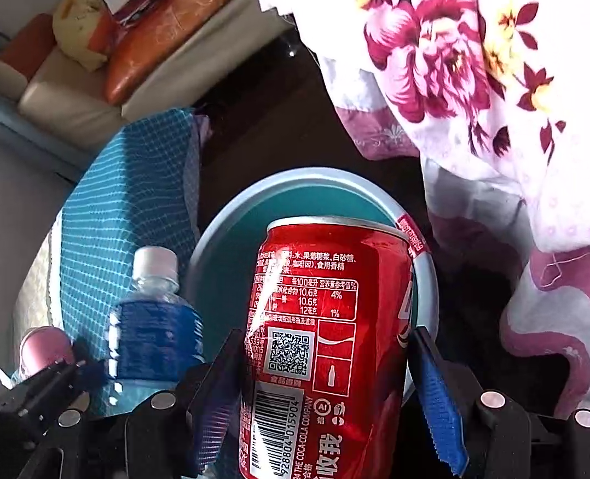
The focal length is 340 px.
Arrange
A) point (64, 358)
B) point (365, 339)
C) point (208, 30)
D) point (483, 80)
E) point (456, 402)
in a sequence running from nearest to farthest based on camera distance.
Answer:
point (456, 402) → point (365, 339) → point (483, 80) → point (64, 358) → point (208, 30)

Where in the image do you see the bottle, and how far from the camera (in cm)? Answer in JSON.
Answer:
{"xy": [152, 319], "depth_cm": 17.3}

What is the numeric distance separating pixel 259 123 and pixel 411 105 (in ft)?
2.978

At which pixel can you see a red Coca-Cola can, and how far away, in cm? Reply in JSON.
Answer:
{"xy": [329, 362], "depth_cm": 9.3}

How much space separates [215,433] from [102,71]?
4.757 ft

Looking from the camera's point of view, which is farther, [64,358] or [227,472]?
[64,358]

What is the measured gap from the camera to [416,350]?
4.08 inches

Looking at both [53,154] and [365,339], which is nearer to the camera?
[365,339]

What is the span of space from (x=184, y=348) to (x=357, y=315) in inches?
4.81

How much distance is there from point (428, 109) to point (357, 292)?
0.612 feet

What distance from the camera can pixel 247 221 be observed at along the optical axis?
0.334 meters

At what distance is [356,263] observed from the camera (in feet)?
0.319

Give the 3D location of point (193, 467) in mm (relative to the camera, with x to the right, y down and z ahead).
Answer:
(-26, 53, 64)

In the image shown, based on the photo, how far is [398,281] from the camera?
10.0cm

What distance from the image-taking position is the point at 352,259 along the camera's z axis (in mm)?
98

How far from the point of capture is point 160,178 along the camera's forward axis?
0.422m

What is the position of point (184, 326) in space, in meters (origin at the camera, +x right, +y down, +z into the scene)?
(-0.064, 0.049, 0.182)

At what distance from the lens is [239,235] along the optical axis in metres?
0.339

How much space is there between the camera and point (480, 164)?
21.8 centimetres
